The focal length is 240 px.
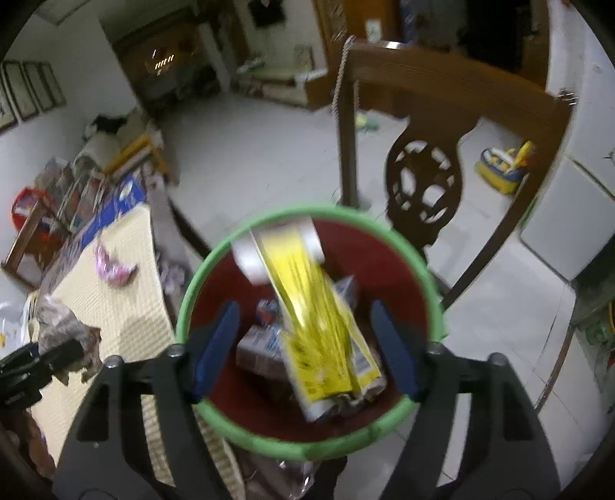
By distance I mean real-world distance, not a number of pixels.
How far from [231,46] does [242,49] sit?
1.225 feet

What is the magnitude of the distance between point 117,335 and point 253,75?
11.048 feet

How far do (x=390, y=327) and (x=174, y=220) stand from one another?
18.88 inches

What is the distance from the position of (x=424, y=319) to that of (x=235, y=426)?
17.4cm

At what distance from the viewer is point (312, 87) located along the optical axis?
6.663 ft

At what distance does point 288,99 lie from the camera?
7.771ft

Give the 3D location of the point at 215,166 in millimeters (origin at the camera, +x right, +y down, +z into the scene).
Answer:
(-809, -672, 1935)

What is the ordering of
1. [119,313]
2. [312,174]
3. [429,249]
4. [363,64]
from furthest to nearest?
1. [312,174]
2. [429,249]
3. [363,64]
4. [119,313]

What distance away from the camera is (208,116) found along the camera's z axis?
9.645ft

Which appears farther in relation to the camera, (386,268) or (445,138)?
(445,138)

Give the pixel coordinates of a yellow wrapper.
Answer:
[308, 319]

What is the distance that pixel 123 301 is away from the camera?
0.30 m

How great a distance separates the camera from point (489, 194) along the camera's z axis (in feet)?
3.82

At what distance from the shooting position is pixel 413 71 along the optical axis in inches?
10.41

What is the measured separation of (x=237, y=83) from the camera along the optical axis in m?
3.30

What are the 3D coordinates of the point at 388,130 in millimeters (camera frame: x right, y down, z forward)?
(700, -937, 1751)

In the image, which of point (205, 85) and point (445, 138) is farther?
point (205, 85)

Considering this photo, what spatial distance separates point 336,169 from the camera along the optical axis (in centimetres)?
155.0
